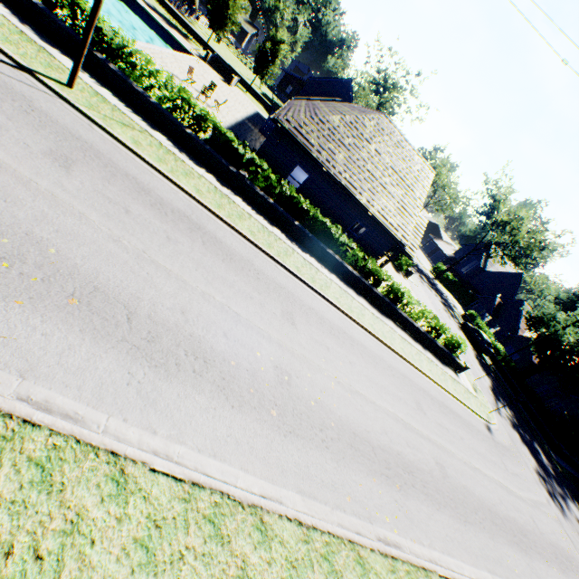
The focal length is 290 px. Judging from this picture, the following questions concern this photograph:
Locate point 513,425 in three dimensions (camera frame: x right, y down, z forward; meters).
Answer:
(17.83, 10.84, 23.05)

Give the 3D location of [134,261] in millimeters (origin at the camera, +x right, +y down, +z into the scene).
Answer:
(-3879, -713, 7238)

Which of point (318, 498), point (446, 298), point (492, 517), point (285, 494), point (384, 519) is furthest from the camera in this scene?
point (446, 298)

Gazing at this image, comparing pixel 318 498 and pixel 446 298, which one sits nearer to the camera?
pixel 318 498

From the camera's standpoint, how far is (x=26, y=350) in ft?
15.1

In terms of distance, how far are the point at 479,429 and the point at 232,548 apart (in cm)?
1781

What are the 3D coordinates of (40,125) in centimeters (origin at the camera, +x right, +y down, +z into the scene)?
(-689, -454, 800)

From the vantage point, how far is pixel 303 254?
595 inches

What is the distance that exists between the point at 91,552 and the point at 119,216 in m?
7.09

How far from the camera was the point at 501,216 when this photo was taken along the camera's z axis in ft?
146

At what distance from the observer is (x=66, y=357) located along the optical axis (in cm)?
492

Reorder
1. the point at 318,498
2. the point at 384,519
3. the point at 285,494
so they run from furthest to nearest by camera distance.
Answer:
1. the point at 384,519
2. the point at 318,498
3. the point at 285,494

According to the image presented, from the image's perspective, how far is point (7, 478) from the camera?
141 inches

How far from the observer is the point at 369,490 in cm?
780

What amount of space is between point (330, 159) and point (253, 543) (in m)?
16.7

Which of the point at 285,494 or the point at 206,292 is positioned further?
the point at 206,292

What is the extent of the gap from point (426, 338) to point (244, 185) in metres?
15.2

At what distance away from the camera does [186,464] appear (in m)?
5.15

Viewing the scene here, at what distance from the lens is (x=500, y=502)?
12773 millimetres

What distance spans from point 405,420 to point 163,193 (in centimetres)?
1256

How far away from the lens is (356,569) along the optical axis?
598 centimetres

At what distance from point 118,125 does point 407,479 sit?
15.8 meters
